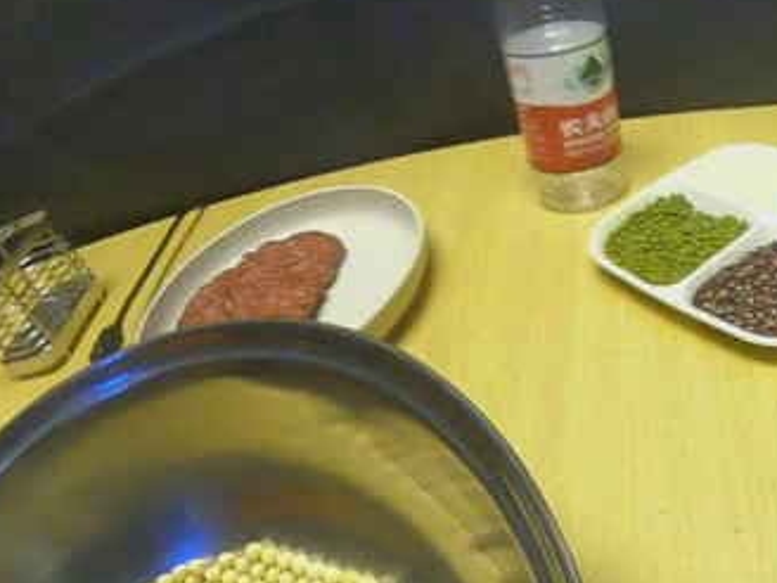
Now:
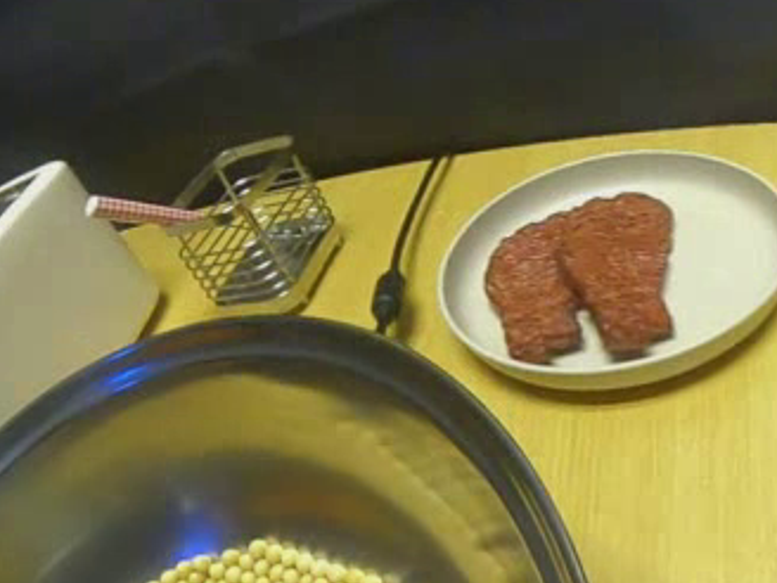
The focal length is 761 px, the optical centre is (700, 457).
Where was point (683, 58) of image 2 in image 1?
[377, 91]
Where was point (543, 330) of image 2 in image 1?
hidden
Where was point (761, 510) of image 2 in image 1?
hidden
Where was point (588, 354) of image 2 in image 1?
hidden
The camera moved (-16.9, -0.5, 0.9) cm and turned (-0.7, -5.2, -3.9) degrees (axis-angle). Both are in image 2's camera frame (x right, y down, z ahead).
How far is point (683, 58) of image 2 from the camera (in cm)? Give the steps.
In image 1: (377, 91)
Lens distortion: too large to triangulate
Estimated depth ≈ 49.6 cm
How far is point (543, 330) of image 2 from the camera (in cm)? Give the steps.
In image 1: hidden, so can't triangulate
Estimated depth ≈ 39.3 cm
